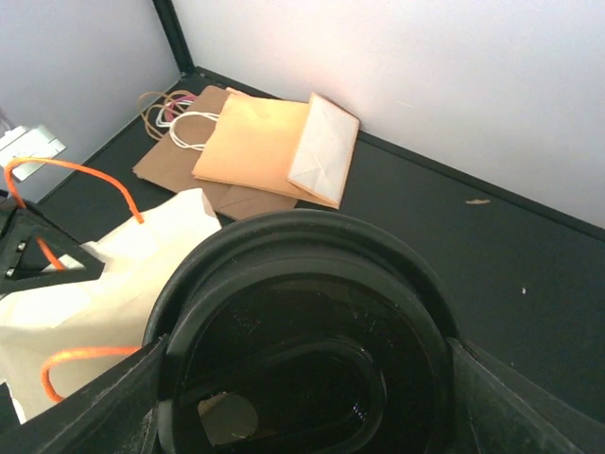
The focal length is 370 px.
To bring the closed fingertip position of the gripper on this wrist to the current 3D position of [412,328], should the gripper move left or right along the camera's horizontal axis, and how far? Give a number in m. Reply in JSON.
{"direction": "right", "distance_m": 0.023}

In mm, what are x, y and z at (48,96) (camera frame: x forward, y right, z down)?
(687, -470, -247)

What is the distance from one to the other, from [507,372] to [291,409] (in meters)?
0.050

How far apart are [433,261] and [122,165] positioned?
1.980 ft

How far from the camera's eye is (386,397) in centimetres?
9.0

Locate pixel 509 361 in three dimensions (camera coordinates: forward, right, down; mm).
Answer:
(493, 285, 180)

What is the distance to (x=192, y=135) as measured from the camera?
2.361 feet

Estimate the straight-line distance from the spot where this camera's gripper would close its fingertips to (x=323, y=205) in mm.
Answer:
549

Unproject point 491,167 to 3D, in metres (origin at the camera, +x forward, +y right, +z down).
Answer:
(0.627, 0.328, -0.103)

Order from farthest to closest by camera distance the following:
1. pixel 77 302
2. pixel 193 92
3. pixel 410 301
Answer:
pixel 193 92
pixel 77 302
pixel 410 301

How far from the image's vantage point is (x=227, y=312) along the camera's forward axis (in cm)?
8.5

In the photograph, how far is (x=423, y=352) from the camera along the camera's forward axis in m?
0.084

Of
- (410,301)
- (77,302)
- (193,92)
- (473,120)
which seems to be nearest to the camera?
(410,301)

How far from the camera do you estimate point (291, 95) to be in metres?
0.777

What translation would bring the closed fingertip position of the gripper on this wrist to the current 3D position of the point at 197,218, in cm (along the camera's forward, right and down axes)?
(24.0, -9.5, -4.2)

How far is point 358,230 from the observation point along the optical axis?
0.094 metres

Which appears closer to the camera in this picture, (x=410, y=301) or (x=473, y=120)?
(x=410, y=301)

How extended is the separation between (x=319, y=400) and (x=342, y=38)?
623mm

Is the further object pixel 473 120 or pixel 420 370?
pixel 473 120

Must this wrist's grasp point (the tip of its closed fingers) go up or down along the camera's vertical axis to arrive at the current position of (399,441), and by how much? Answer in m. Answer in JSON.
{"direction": "down", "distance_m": 0.019}

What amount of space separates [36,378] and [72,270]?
9.2cm

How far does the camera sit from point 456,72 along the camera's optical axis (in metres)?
0.536

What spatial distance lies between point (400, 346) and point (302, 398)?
2.8cm

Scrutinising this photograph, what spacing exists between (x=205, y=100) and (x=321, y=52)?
0.863ft

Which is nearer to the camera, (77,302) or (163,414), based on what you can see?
(163,414)

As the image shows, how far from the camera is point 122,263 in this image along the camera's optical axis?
32.8 centimetres

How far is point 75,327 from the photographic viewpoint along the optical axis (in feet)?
1.037
